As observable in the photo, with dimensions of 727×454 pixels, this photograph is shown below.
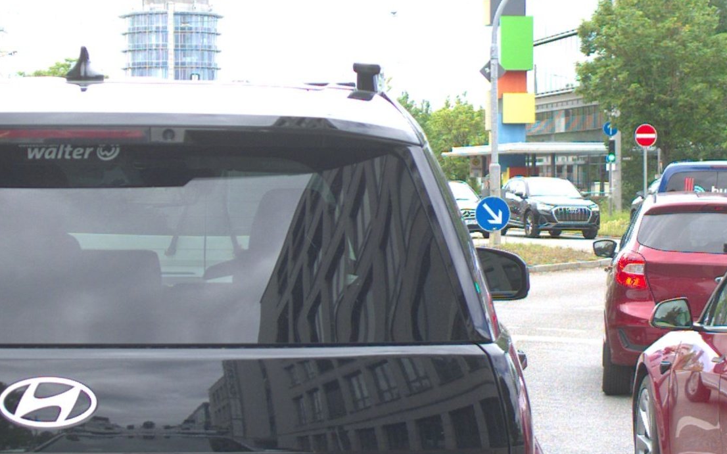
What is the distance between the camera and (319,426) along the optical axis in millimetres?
3724

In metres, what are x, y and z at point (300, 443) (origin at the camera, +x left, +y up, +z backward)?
(0.11, -0.36, -3.73)

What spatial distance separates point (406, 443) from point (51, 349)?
0.61 metres

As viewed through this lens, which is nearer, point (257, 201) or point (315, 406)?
point (315, 406)

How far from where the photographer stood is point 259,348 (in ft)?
12.9

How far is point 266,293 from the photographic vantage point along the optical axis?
172 inches

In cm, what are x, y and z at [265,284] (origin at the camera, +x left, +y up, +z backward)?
(16, -10, -374)

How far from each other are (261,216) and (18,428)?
545 mm

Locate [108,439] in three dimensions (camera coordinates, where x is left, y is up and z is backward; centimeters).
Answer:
(43, -35, -375)

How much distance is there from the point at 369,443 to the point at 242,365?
0.85 feet

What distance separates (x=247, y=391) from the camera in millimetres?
3751

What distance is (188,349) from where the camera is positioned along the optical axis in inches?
156

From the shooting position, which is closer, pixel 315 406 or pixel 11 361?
pixel 315 406

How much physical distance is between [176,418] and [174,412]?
39 millimetres

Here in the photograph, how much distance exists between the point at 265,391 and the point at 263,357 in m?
0.08

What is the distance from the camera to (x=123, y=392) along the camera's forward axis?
147 inches

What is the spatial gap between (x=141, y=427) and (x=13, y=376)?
249mm

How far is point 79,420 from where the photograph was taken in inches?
144

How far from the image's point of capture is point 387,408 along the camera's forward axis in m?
3.77

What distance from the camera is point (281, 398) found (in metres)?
3.72
